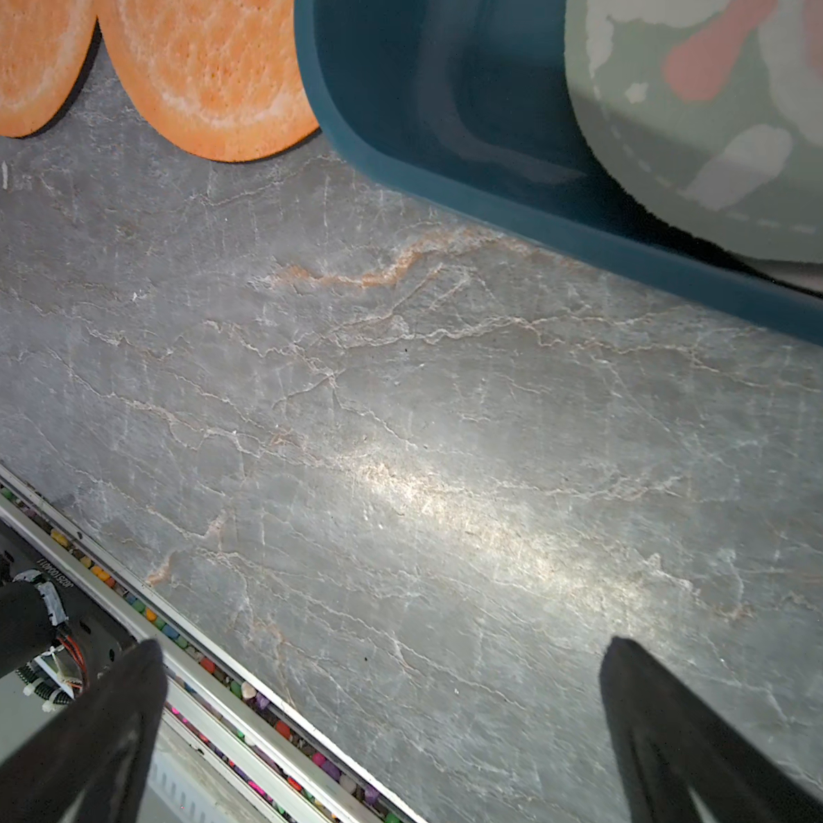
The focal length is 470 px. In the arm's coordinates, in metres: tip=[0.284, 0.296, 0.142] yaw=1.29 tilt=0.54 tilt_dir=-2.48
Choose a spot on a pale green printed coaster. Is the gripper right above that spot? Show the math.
Pale green printed coaster: at (793, 143)
Going straight down, the gripper lands at: (506, 487)
Gap right in the picture ≈ 0.084 m
Gap up in the picture ≈ 0.120 m
Picture right, in the arm's axes = (cos(yaw), sin(yaw)) = (cos(1.29), sin(1.29)) = (0.277, 0.961)
Picture up, in the arm's axes = (-sin(yaw), cos(yaw)) = (-0.961, 0.277)
Move = gap right × picture right + gap up × picture up = 0.084 × (0.277, 0.961) + 0.120 × (-0.961, 0.277) = (-0.092, 0.114) m
New position = tip + move = (0.284, 0.296) + (-0.092, 0.114) = (0.192, 0.410) m
Length of the move = √((-0.092)² + 0.114²) = 0.146 m
Lined up (within 0.02 m)? 0.146 ≥ 0.02, so no
